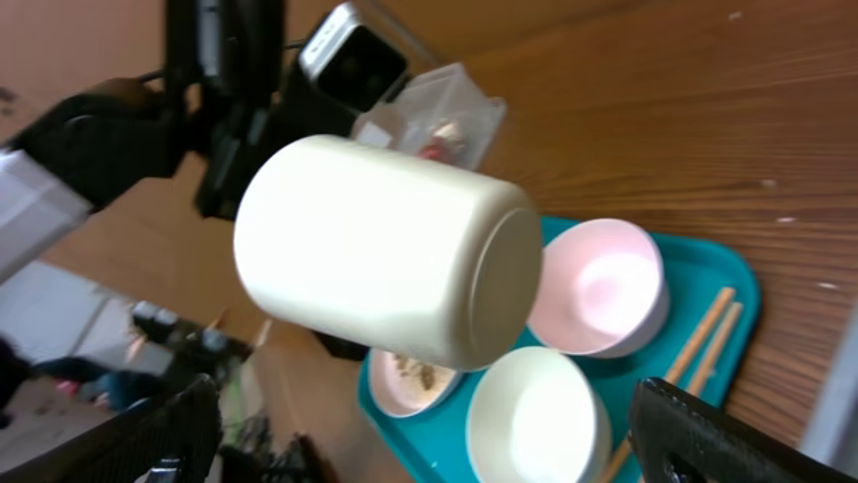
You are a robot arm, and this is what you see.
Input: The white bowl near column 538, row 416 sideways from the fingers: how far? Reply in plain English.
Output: Centering the tool tip on the white bowl near column 538, row 416 calls for a sideways translation of 9.5 centimeters right.
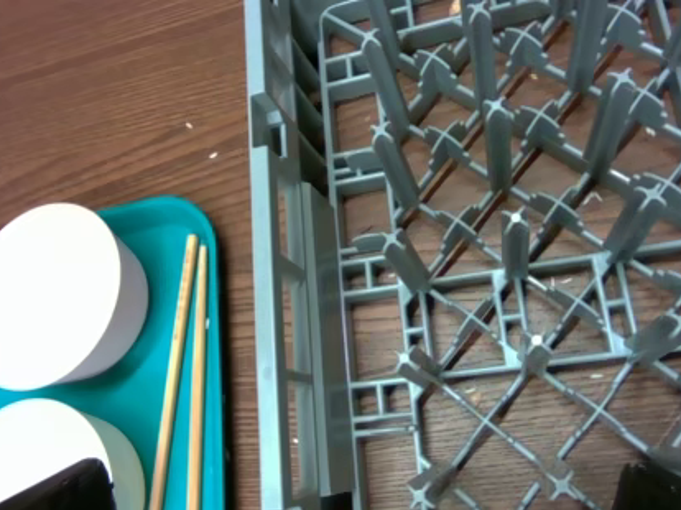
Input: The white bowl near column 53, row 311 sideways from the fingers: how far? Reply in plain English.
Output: Centering the tool tip on the white bowl near column 53, row 311 calls for a sideways translation of 20.8 centimeters left.
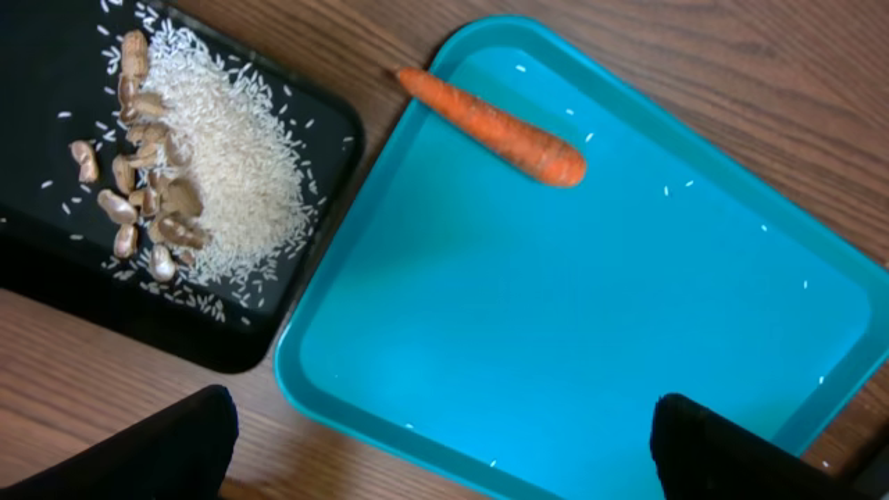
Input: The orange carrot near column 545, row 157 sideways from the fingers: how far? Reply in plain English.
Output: Centering the tool tip on the orange carrot near column 545, row 157 calls for a sideways translation of 6.0 centimeters right.
